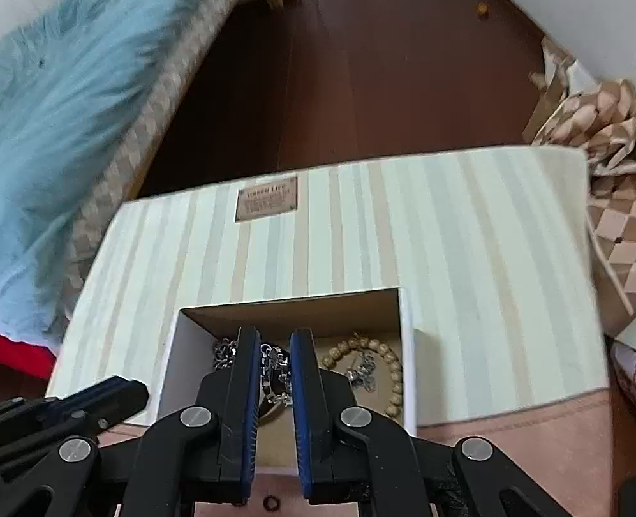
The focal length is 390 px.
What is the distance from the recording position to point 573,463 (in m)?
0.211

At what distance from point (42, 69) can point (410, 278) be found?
1.638 meters

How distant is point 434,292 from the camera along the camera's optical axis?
0.322 metres

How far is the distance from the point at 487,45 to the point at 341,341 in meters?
1.364

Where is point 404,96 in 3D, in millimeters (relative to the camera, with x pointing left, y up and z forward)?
(-289, 513, 1173)

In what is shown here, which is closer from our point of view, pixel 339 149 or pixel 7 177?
pixel 7 177

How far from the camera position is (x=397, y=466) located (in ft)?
0.209

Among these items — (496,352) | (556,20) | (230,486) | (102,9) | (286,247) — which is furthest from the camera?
(102,9)

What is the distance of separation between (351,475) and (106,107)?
2.327ft

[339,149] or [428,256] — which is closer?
[428,256]

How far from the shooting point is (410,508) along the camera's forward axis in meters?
0.053

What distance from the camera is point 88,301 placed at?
442 mm

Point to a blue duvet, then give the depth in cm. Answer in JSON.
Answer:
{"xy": [53, 93], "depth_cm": 60.2}

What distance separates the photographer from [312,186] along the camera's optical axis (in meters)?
0.428

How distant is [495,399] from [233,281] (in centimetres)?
26.8

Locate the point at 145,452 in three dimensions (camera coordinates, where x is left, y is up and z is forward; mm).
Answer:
(31, -37, 62)

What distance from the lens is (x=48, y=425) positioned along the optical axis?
15.5cm

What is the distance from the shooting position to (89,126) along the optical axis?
1.789ft

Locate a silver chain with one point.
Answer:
[274, 369]
